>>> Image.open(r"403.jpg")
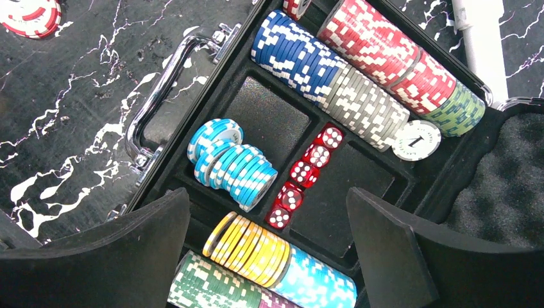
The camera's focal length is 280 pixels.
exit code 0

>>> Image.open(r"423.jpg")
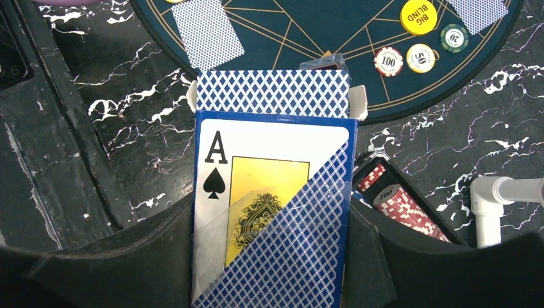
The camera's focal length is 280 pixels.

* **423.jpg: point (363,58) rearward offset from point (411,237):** 29.3 cm
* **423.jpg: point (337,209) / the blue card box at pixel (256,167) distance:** 3.5 cm
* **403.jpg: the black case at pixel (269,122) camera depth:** 23.2 cm
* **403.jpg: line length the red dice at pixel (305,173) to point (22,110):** 22.2 cm
